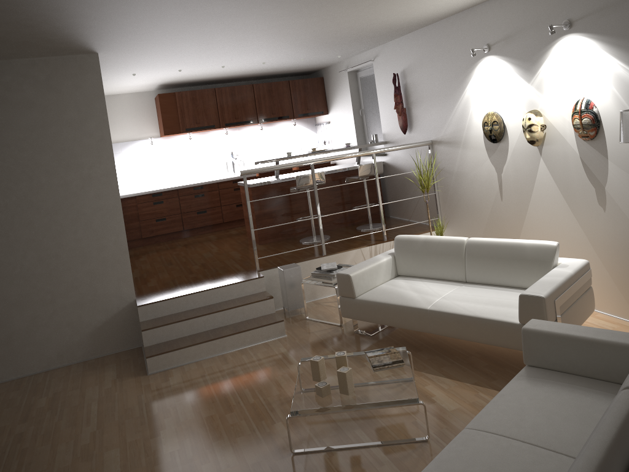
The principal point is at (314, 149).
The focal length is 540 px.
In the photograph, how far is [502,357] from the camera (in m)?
3.87

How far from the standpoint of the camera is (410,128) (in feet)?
22.2

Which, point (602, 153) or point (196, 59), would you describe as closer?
point (602, 153)

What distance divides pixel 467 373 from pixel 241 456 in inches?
63.7

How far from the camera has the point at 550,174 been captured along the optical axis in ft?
15.5

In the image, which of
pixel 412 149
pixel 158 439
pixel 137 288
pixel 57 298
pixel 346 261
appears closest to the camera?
pixel 158 439

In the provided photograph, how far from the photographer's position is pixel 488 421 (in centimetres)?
244

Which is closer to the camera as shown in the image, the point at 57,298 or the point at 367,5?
the point at 367,5

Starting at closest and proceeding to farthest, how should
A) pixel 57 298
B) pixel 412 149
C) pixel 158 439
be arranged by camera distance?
pixel 158 439 → pixel 57 298 → pixel 412 149

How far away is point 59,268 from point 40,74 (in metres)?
1.77

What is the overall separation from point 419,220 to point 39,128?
4.45 meters

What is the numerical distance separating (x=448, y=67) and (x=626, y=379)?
13.8 feet

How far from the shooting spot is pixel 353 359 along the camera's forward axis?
361 cm

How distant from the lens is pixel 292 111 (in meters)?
8.85

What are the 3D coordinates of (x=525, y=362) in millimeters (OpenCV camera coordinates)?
(1152, 1159, 2937)

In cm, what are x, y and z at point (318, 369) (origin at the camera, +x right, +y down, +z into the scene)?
(2, 136, 334)

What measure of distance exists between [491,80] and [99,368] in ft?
14.7

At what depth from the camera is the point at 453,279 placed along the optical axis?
14.8ft

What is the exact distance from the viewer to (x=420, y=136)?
21.5ft

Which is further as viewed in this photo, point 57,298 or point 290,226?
point 290,226

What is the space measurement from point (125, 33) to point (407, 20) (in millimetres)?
2807

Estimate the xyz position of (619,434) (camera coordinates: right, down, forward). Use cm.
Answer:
(96, 90, 170)

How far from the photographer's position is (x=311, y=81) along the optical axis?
898cm
